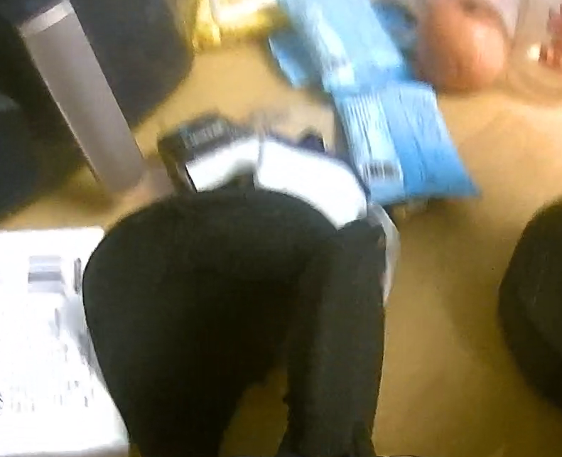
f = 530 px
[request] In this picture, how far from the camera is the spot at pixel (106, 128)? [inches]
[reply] About 11.5 inches.
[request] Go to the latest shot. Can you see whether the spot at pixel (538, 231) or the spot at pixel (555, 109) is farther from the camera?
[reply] The spot at pixel (555, 109).
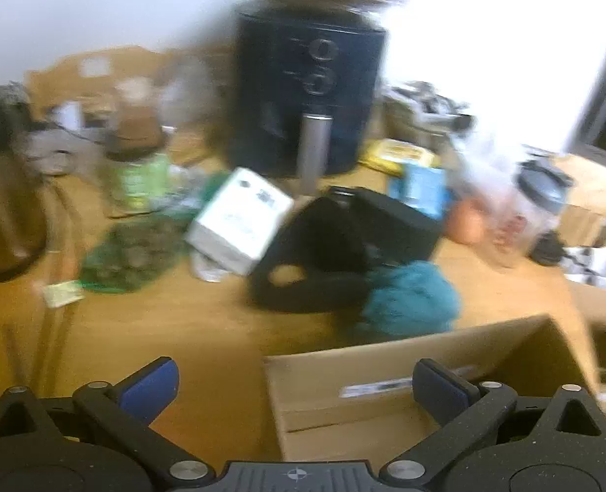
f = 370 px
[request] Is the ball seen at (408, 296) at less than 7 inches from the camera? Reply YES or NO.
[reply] NO.
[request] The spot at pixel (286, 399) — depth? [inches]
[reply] About 9.6 inches.
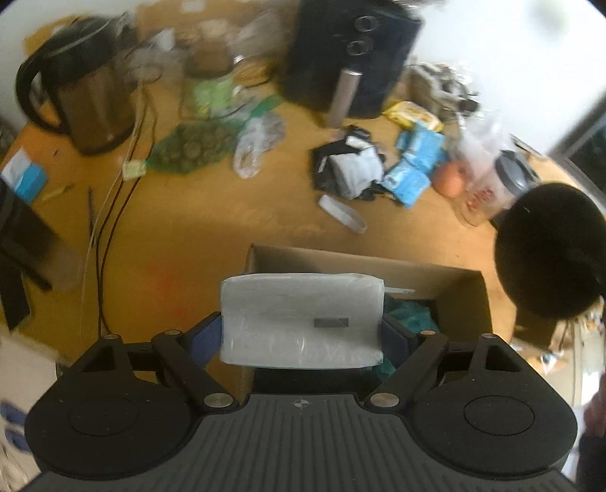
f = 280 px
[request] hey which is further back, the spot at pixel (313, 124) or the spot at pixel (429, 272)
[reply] The spot at pixel (313, 124).
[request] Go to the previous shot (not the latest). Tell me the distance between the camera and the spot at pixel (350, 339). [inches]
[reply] About 16.2 inches.
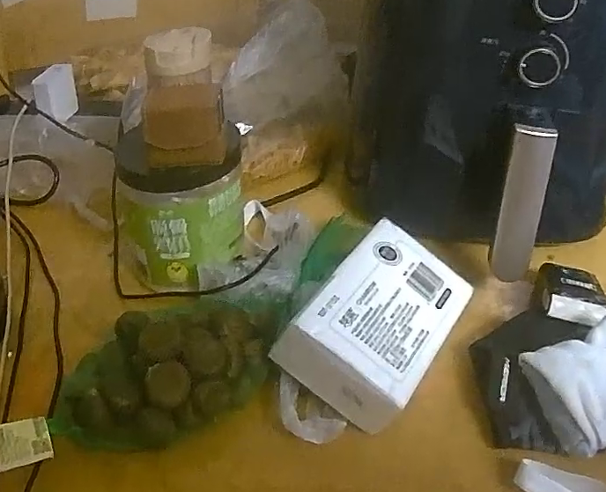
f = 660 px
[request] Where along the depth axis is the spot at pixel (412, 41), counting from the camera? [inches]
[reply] About 18.3 inches.
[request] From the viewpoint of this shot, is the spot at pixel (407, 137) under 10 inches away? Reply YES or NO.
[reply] NO.
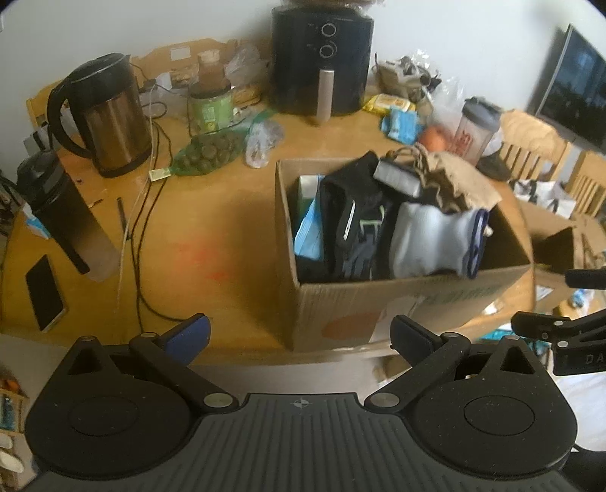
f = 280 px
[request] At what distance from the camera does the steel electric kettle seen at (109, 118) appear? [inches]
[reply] About 15.8 inches.
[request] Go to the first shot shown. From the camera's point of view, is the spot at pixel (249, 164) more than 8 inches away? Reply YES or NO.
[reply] YES.
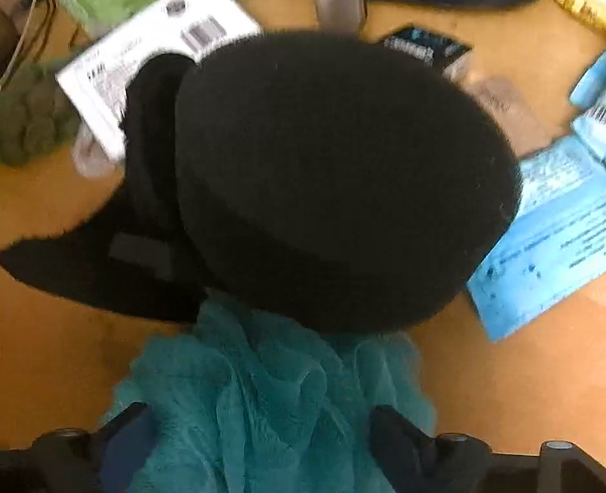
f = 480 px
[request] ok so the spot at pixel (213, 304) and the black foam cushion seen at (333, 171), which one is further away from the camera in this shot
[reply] The spot at pixel (213, 304).
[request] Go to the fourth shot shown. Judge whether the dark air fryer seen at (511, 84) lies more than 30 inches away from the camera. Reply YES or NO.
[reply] NO.
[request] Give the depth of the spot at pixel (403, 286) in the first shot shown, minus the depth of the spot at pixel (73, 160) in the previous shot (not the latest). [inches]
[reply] -10.2 inches.
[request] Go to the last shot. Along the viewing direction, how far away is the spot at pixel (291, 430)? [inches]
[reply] About 5.3 inches.
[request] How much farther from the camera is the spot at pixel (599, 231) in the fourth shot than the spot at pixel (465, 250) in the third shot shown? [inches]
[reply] 2.9 inches.
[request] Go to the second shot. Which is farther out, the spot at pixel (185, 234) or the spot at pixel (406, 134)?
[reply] The spot at pixel (406, 134).
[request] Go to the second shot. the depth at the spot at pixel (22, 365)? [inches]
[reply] About 12.3 inches.
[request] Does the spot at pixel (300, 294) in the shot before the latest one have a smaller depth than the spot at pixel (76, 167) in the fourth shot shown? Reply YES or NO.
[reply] YES.
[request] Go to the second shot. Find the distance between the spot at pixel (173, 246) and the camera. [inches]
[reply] About 17.2 inches.
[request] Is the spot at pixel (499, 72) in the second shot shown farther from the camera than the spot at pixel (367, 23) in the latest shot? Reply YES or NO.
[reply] YES.
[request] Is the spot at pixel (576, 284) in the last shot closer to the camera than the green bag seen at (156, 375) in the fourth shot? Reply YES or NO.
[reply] YES.
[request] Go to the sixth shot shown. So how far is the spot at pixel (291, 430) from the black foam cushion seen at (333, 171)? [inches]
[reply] About 3.0 inches.
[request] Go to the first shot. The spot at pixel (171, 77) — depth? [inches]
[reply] About 15.5 inches.
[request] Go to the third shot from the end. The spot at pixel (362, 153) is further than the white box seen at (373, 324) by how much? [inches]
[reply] About 6.4 inches.
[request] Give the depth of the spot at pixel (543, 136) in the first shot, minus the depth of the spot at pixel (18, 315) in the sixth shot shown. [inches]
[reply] 2.3 inches.
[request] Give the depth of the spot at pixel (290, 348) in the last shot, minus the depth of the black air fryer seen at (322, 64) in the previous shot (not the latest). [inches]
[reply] -14.7 inches.
